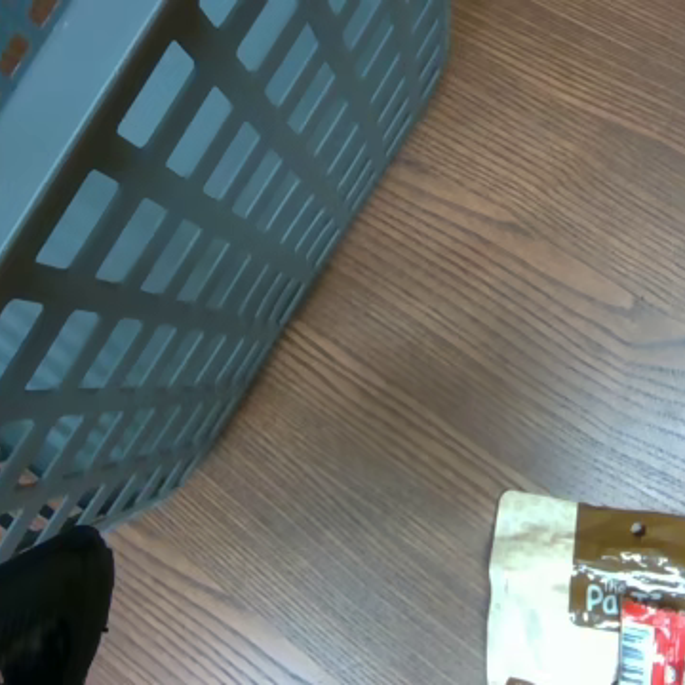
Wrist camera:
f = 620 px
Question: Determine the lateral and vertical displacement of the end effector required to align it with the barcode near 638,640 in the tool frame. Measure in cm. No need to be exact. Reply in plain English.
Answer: Move 11 centimetres to the right and 20 centimetres down.

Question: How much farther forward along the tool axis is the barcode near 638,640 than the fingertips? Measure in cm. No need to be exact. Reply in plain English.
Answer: Looks like 14 centimetres.

